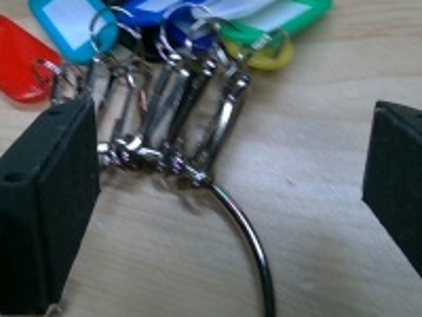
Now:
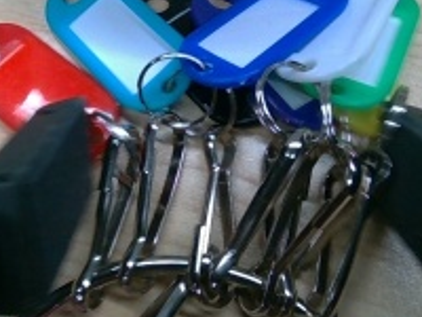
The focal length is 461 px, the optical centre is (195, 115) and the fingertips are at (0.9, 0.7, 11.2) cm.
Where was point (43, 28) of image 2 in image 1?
[19, 15]
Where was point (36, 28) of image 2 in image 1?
[14, 16]
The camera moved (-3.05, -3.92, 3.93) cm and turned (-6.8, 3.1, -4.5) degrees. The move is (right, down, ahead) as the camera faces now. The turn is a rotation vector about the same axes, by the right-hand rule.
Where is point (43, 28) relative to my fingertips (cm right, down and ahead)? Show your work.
Same point in image 1: (19, 15)
Lens distortion: small
With the camera's turn undone = (19, 15) rotated by (6.8, -3.1, 4.5) degrees = (-6, -63)
Shift in y = -63 − 28 = -91 px
Pixels from centre = -63 − 115 = -178 px
Depth = (focal length × move down − pixels from centre × move ahead) / shift = (461 × (-3.92) − (-178) × 3.93) / (-91) = (-1807.12 − (-699.54)) / (-91) = -1107.58 / (-91) = 12.2 cm
Right of the camera = (x − centre x) × depth / focal length = (43 − 195) × 12.2 / 461 = -4.0 cm
Down from the camera = (y − centre y) × depth / focal length = (28 − 115) × 12.2 / 461 = -2.3 cm
Offset = (right, down, depth) − fingertips = (-4.0, -2.3, 12.2) − (0.9, 0.7, 11.2) = (-4.9, -3.0, 1.0) cm
Between the fingers? no
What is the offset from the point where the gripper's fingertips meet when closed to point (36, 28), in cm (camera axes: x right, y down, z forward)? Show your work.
Same point in image 1: (14, 16)
Lens distortion: small
With the camera's turn undone = (14, 16) rotated by (6.8, -3.1, 4.5) degrees = (-11, -62)
Shift in y = -62 − 28 = -90 px
Pixels from centre = -62 − 115 = -177 px
Depth = (focal length × move down − pixels from centre × move ahead) / shift = (461 × (-3.92) − (-177) × 3.93) / (-90) = (-1807.12 − (-695.61)) / (-90) = -1111.51 / (-90) = 12.4 cm
Right of the camera = (x − centre x) × depth / focal length = (36 − 195) × 12.4 / 461 = -4.3 cm
Down from the camera = (y − centre y) × depth / focal length = (28 − 115) × 12.4 / 461 = -2.3 cm
Offset = (right, down, depth) − fingertips = (-4.3, -2.3, 12.4) − (0.9, 0.7, 11.2) = (-5.2, -3.0, 1.2) cm
Between the fingers? no
